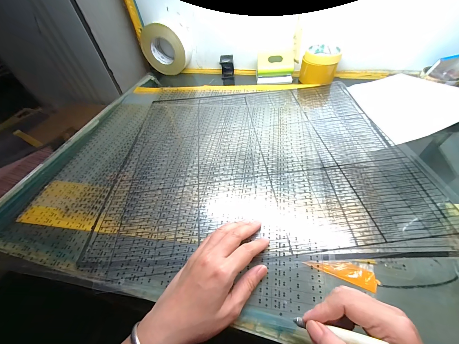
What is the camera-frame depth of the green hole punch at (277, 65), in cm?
54.4
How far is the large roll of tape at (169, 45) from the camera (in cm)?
62.1
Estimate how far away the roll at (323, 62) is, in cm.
51.9
